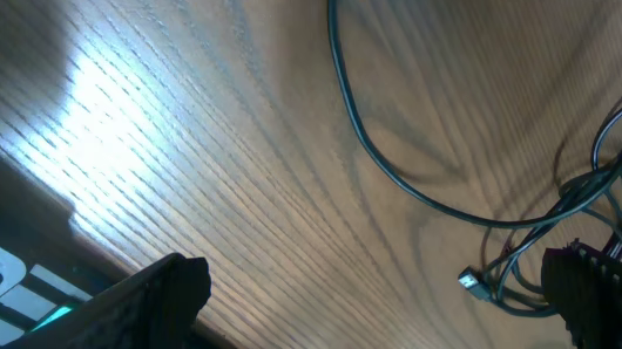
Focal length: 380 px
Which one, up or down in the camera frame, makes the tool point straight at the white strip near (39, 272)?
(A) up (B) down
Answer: B
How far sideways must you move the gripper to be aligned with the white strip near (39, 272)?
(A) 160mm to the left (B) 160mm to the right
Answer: A
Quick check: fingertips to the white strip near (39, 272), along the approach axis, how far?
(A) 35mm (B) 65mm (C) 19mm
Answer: B
